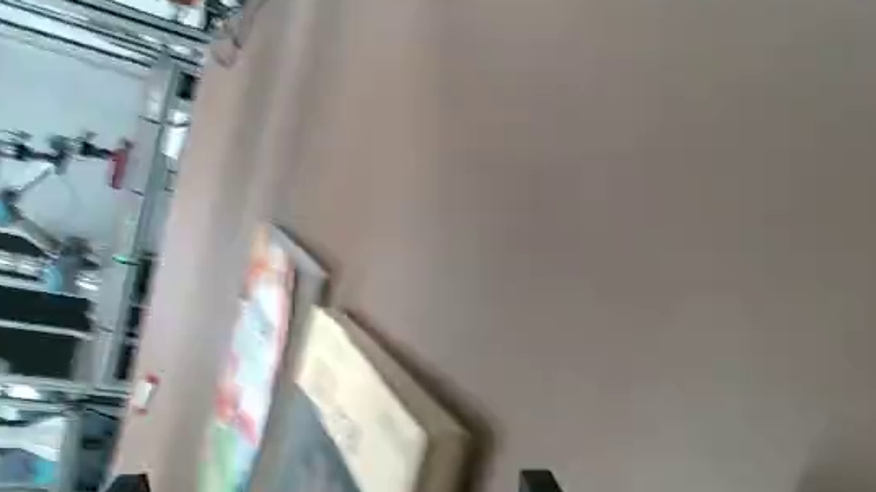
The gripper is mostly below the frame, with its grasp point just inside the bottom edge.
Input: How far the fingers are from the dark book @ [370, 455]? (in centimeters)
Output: about 13 cm
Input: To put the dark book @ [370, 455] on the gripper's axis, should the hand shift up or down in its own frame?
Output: down
